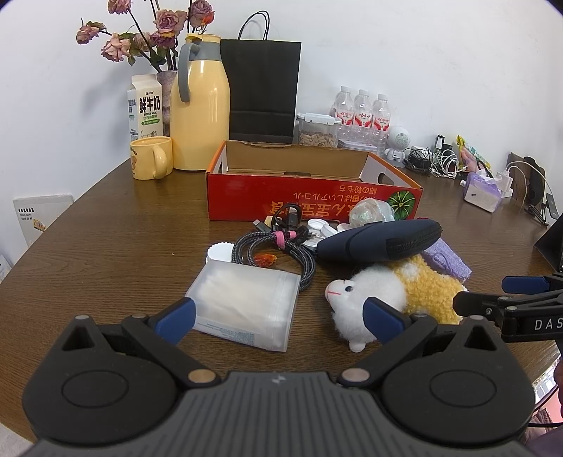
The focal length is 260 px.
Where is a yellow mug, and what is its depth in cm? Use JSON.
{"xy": [151, 156], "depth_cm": 47.2}
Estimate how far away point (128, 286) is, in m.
0.240
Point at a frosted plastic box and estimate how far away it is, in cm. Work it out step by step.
Position in the image: (246, 309)
Opposite edges: (191, 284), (294, 313)
Size in pixels = √((294 - 191)² + (313 - 284)²) = 107 px
True size ≈ 8.3 cm
Depth = focal length × true size / size in pixels = 260 × 8.3 / 107 = 20.2 cm
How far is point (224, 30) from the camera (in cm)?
58.9
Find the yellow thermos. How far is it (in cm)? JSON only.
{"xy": [199, 105], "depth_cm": 48.4}
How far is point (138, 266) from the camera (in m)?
0.270
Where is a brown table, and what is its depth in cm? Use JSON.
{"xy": [123, 246], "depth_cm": 29.8}
